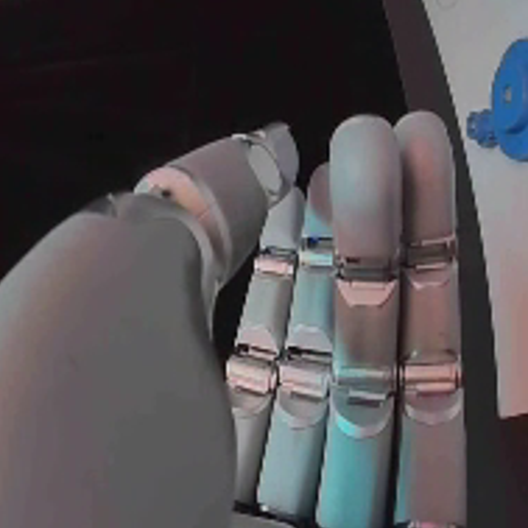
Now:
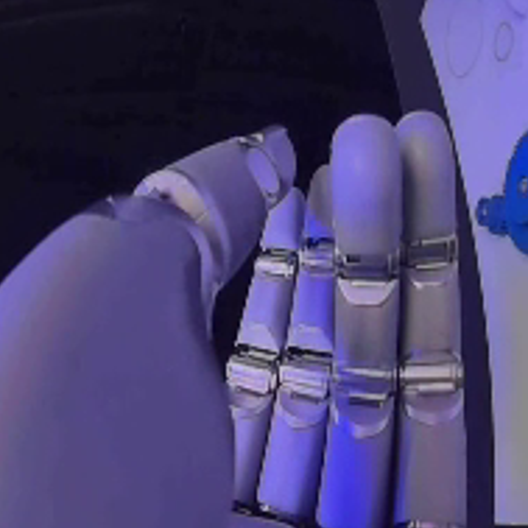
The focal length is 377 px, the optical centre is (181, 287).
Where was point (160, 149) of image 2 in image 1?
[157, 106]
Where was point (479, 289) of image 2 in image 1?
[474, 208]
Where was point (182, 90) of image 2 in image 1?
[177, 48]
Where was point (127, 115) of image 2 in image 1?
[122, 76]
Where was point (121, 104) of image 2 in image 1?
[116, 66]
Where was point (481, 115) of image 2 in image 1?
[468, 40]
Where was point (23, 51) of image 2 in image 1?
[15, 23]
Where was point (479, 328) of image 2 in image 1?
[475, 239]
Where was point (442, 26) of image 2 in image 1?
out of view
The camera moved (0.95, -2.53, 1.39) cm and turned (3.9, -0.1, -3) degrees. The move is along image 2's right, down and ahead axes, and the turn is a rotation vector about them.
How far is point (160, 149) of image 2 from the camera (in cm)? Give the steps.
In image 1: (157, 106)
Lens distortion: too large to triangulate
Estimated depth ≈ 81.0 cm
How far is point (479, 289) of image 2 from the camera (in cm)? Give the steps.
In image 1: (474, 208)
Lens distortion: too large to triangulate
Estimated depth ≈ 22.8 cm
